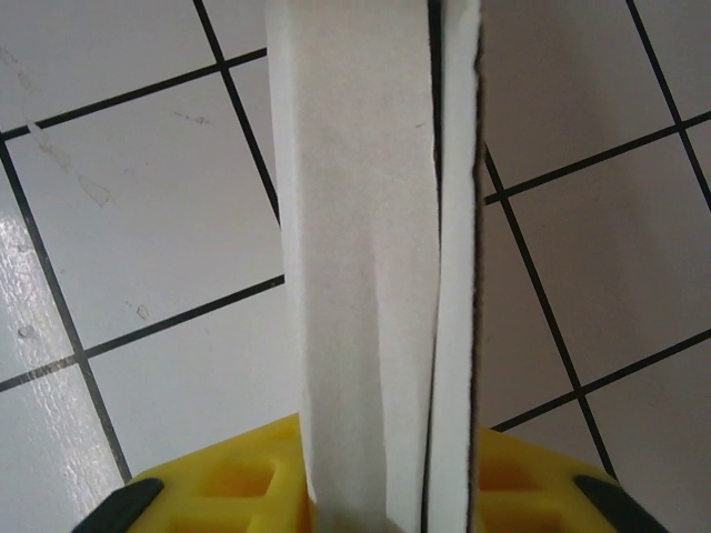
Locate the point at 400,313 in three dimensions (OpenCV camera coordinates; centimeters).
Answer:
(0.6, 0.6, 6.2)

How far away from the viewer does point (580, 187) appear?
21.0 cm

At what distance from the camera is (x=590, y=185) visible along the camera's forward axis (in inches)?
8.28

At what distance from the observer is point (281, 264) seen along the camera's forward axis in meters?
0.195

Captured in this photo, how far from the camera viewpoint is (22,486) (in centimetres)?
18.0

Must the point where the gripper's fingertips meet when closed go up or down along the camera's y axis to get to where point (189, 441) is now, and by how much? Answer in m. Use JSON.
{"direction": "down", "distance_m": 0.039}

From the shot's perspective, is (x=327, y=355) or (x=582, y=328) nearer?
(x=327, y=355)

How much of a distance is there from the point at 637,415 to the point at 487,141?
14.9 centimetres

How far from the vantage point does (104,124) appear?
0.191 m

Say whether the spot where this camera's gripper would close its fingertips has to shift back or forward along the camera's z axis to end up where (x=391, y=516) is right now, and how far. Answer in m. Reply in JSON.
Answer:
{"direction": "back", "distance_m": 0.029}

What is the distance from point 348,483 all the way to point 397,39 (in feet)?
0.212

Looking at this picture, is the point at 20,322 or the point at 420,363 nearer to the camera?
the point at 420,363

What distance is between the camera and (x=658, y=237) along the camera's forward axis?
0.696ft

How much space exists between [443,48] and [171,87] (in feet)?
0.561

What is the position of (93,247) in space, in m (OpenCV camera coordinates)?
(-0.113, -0.010, 0.188)

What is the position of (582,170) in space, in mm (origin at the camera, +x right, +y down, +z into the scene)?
(110, -49, 210)

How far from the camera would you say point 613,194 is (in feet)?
0.693

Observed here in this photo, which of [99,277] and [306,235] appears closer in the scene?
[306,235]

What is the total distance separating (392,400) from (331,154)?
0.119 ft

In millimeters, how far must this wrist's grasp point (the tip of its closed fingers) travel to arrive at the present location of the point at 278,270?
113

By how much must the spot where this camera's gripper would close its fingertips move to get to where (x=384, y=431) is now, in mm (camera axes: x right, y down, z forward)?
(2, -11, -30)

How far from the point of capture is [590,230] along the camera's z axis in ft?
0.687

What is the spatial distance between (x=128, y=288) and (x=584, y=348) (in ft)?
0.687

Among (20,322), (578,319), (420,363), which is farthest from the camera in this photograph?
(578,319)

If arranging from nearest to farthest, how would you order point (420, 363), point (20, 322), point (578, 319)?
point (420, 363) → point (20, 322) → point (578, 319)

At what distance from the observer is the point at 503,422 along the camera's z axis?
0.659ft

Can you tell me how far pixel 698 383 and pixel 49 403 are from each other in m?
0.296
